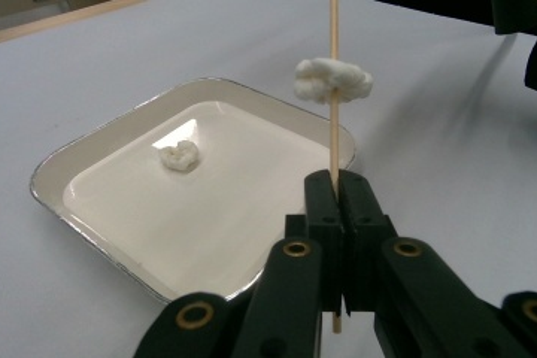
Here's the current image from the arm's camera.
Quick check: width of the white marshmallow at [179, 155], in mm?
roughly 22 mm
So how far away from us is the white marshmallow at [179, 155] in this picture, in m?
Estimated at 0.205 m.
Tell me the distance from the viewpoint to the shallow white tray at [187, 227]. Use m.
About 0.180 m from the camera.
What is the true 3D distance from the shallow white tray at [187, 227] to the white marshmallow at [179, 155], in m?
I get 0.050 m.
